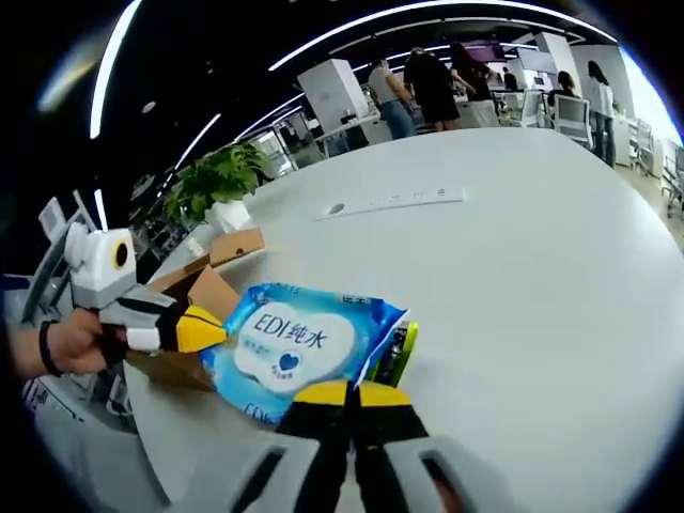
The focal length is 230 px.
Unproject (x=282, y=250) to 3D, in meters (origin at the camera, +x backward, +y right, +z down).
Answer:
(-0.417, -0.132, -0.048)

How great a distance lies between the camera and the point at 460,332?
172 millimetres

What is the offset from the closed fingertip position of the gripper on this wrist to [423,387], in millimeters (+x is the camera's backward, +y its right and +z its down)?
(-24, 44, 30)

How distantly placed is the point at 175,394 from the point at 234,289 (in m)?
0.231

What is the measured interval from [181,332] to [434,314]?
0.739ft

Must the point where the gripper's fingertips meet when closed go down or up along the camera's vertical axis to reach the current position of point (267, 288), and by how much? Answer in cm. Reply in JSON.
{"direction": "up", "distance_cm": 4.3}

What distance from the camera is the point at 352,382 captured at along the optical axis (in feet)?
0.359

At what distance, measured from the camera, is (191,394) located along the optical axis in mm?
230

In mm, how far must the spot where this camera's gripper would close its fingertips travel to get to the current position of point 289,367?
51

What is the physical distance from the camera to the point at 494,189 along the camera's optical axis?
0.981 ft

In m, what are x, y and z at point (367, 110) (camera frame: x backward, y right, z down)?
(-4.499, 0.378, -4.095)

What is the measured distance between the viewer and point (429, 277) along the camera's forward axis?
9.10 inches

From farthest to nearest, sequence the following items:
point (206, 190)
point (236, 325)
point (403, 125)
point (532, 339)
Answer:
point (403, 125) > point (206, 190) > point (236, 325) > point (532, 339)

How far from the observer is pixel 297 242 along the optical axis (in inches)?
16.40

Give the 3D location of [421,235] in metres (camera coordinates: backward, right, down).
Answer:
(-0.287, 0.093, -0.053)

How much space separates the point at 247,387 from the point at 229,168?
25.05 inches

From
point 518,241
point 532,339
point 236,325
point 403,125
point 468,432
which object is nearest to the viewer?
point 468,432

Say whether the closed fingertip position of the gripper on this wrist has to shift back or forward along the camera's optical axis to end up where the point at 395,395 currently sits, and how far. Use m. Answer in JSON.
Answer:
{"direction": "back", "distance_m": 0.035}

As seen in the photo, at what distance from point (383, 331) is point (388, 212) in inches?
11.02

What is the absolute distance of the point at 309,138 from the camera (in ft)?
16.846

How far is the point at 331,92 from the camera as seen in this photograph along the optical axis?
402.2 centimetres

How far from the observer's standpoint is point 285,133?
5.264 metres

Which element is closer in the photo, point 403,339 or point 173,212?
point 403,339

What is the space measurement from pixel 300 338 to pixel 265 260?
314 millimetres

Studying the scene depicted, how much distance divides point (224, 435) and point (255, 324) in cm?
14.7

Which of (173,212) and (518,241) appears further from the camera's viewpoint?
(173,212)
